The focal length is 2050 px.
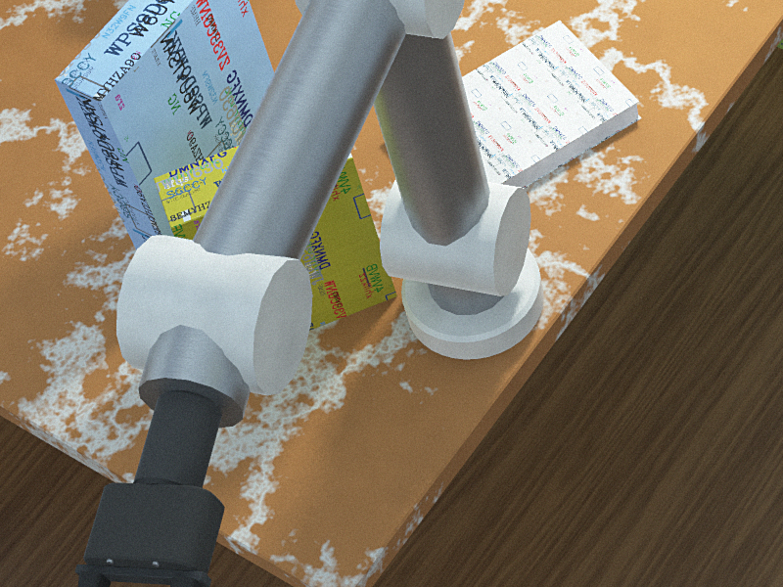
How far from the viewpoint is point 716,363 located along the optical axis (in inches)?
99.96

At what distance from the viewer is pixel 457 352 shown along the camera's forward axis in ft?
5.958

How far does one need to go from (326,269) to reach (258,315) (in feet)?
1.515

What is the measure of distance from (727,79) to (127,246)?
598 millimetres

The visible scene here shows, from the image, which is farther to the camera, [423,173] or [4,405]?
[4,405]

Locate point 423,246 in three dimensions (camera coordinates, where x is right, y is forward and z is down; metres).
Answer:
(0.027, 1.738, -0.040)

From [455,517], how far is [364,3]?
1130 mm

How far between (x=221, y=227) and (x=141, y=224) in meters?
0.476

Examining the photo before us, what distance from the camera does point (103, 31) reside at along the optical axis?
5.763 feet

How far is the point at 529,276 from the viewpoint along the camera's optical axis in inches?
71.80

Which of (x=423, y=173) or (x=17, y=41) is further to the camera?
(x=17, y=41)

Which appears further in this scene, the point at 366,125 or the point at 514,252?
the point at 366,125

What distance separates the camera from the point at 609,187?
191.0 centimetres

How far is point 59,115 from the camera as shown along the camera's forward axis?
2.099 m

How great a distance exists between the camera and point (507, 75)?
1.981 meters

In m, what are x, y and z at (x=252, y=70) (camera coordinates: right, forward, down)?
(-0.127, 1.873, -0.203)

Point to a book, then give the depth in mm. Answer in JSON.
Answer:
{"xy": [544, 107], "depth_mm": 1949}

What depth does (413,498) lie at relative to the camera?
69.03 inches
